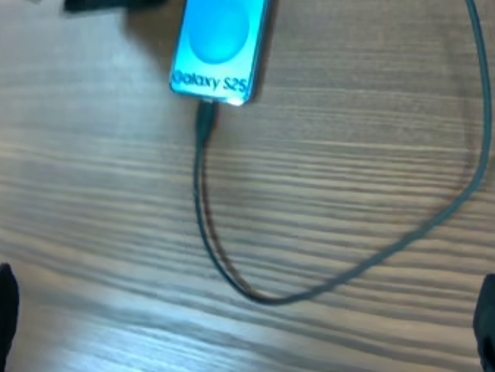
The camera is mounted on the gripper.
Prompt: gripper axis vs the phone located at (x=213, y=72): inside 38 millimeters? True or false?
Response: False.

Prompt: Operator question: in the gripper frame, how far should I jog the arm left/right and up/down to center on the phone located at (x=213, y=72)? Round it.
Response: 0.03 meters left, then 0.04 meters down.

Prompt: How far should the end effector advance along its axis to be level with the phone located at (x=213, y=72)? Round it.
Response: Roughly 0.26 meters.

